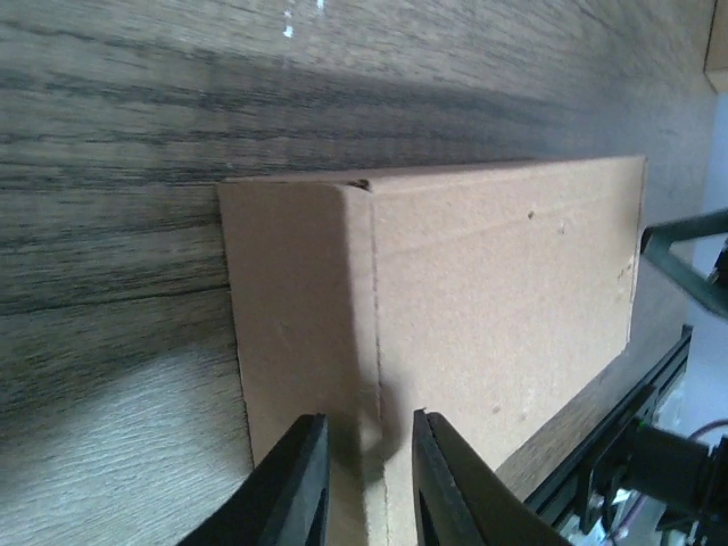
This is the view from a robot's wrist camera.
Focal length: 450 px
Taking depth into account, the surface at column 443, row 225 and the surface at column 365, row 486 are 0.06 m apart.
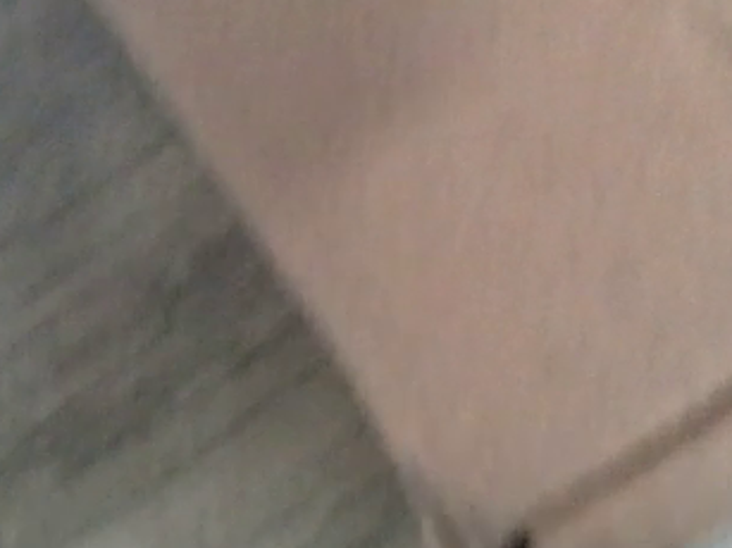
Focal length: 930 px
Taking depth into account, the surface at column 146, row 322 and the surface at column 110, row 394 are 0.01 m apart.
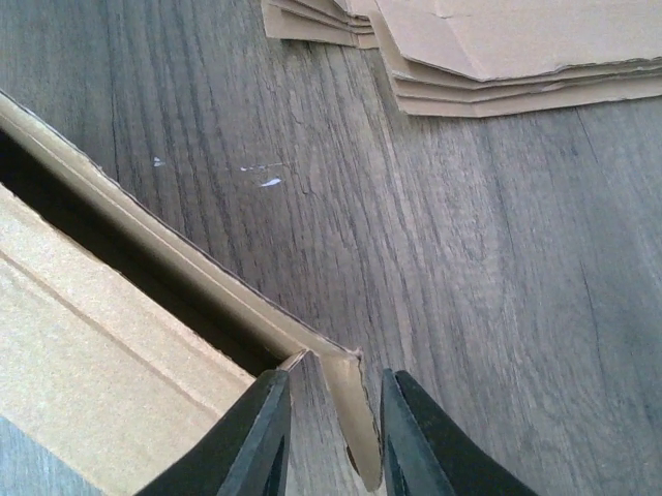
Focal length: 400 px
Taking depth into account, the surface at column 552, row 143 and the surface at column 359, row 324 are 0.18 m apart.
